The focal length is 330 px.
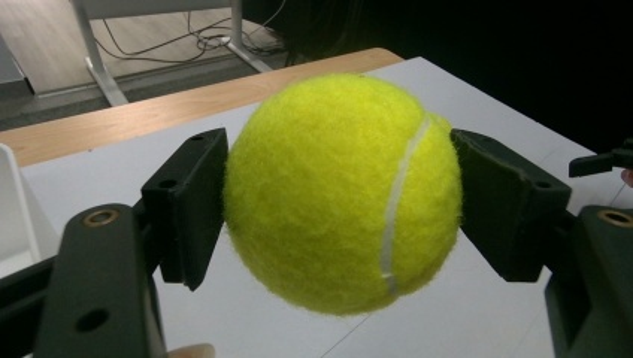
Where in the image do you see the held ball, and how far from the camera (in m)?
(342, 193), 0.075 m

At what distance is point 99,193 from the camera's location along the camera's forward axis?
0.30m

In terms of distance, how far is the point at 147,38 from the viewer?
2034 mm

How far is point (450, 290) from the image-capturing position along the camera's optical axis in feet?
0.94

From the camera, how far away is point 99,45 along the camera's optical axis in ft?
5.92

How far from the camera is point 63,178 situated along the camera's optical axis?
30.8 centimetres

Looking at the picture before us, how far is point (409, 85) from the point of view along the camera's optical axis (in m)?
0.57

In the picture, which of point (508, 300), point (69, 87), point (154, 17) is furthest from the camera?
point (154, 17)

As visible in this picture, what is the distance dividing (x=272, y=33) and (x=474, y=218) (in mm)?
2542

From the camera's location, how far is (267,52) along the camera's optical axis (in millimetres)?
2131

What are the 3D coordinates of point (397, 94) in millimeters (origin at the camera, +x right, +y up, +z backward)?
(23, 23, -90)

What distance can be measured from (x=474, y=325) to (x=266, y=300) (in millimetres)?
172

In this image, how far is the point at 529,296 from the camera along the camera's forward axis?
297 mm

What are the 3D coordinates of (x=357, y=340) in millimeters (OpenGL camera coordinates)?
(31, -122, -243)

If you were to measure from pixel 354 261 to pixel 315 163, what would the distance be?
0.03 metres

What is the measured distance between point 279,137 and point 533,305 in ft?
1.05

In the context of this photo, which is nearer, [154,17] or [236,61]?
[236,61]

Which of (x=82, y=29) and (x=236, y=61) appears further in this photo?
(x=236, y=61)
